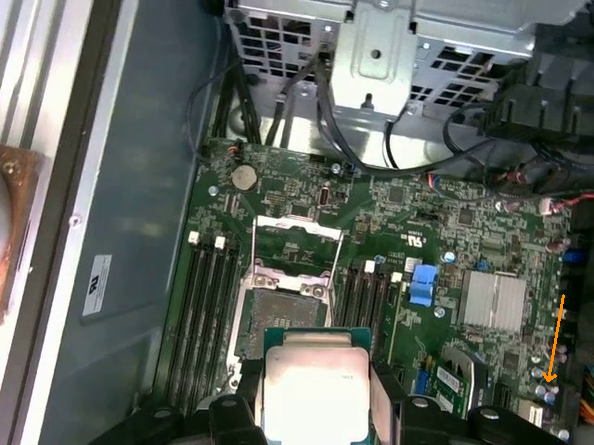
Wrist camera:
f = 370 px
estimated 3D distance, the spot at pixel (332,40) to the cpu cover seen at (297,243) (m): 0.15
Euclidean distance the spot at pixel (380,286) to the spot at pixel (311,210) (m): 0.08
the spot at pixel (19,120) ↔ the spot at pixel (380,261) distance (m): 0.34
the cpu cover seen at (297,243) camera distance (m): 0.29
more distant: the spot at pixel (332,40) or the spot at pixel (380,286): spot at pixel (380,286)
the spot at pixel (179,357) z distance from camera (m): 0.29
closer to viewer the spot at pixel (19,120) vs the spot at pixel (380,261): spot at pixel (380,261)
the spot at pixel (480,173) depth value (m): 0.31
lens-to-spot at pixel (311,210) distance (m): 0.30
